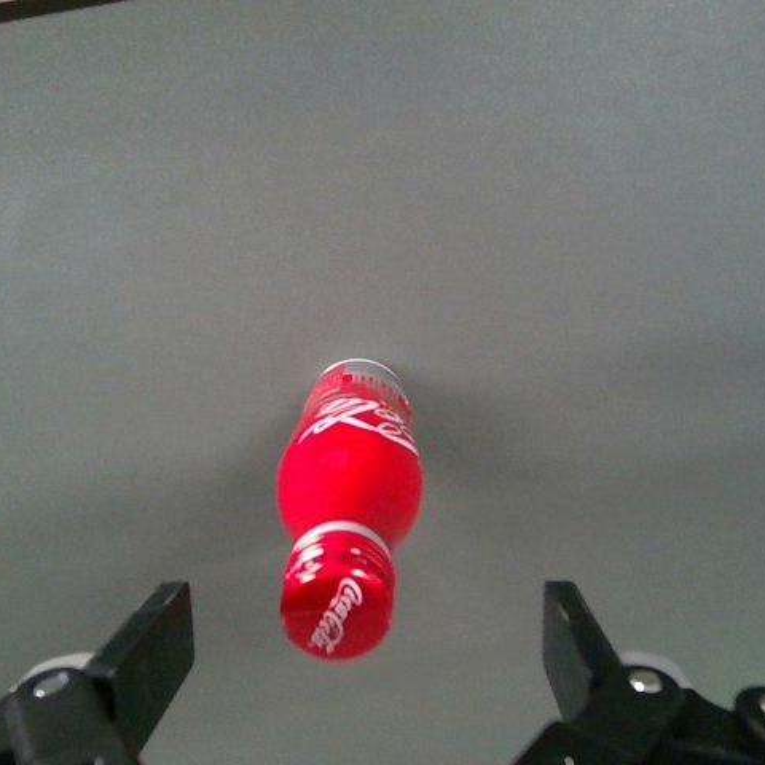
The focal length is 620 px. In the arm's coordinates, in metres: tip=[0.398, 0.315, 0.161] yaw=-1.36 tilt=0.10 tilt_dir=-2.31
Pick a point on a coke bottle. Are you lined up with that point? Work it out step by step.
Coke bottle: pixel (348, 510)
Where the gripper would land: (360, 594)
Error right in the image ≈ -0.003 m
Error up in the image ≈ 0.010 m
Image right, in the arm's axes = (cos(yaw), sin(yaw)) = (cos(-1.36), sin(-1.36)) = (0.209, -0.978)
Image up, in the arm's axes = (-sin(yaw), cos(yaw)) = (0.978, 0.209)
Move = error right * image right + error up * image up = -0.003 * (0.209, -0.978) + 0.010 * (0.978, 0.209) = (0.009, 0.005) m
New position = tip + move = (0.398, 0.315) + (0.009, 0.005) = (0.407, 0.320) m
Length of the move = sqrt(0.009^2 + 0.005^2) = 0.010 m
Lined up (within 0.02 m)? 0.010 < 0.02, so yes
